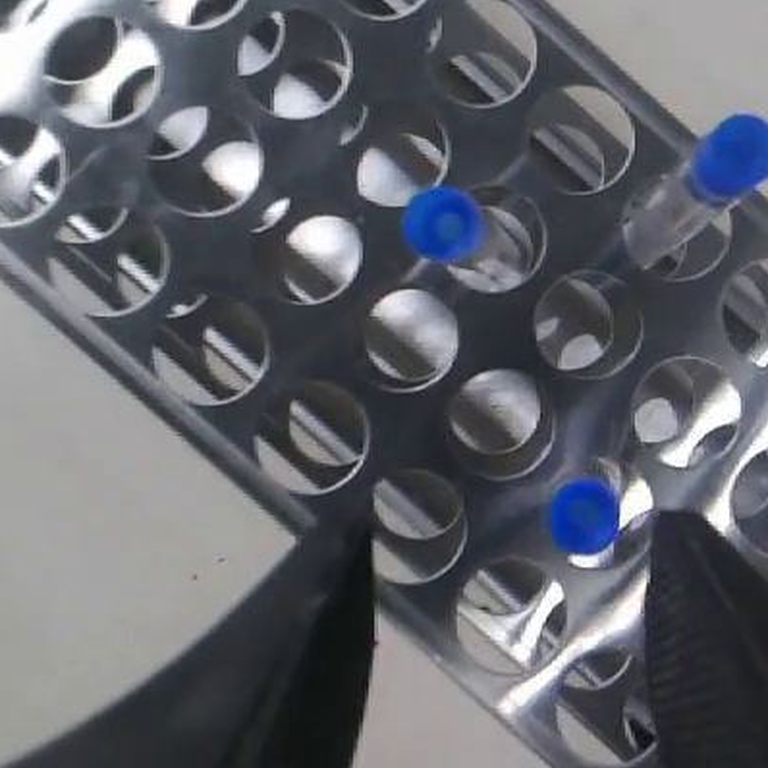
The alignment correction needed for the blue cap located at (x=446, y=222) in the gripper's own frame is 0.4 in left and 1.3 in up.
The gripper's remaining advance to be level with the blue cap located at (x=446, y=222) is 1.9 in.
